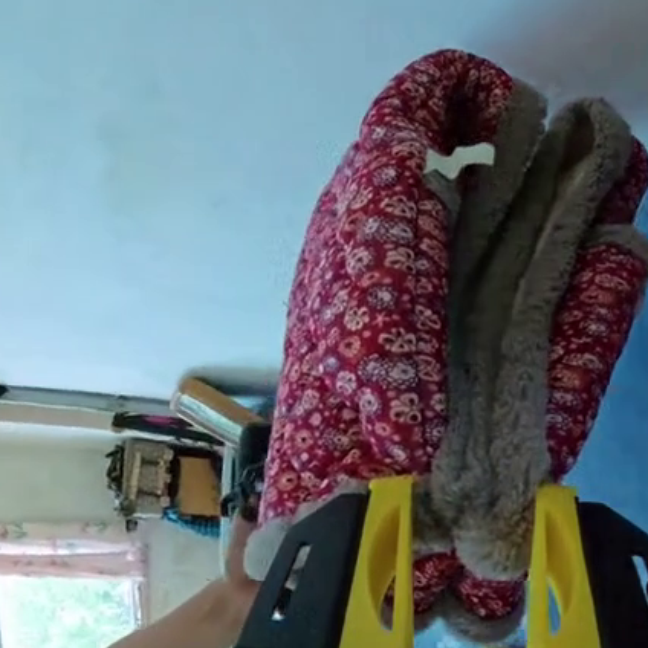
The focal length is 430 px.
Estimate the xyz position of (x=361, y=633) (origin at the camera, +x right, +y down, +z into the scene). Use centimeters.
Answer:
(0.4, 5.3, 6.2)

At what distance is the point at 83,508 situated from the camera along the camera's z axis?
3.11 metres

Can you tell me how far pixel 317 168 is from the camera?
532 millimetres

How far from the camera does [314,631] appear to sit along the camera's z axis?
0.06 m

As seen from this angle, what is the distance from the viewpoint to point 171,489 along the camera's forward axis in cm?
278.2

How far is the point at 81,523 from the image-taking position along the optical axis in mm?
3063

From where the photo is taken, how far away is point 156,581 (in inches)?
120.99

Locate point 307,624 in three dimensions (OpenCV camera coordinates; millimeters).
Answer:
(-6, 52, 66)

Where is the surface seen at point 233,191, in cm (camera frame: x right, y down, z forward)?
(-12.2, -17.5, 58.3)

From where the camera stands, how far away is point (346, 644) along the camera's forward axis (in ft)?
0.20

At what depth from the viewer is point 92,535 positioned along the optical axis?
3058 mm

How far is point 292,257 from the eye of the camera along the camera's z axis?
28.44 inches
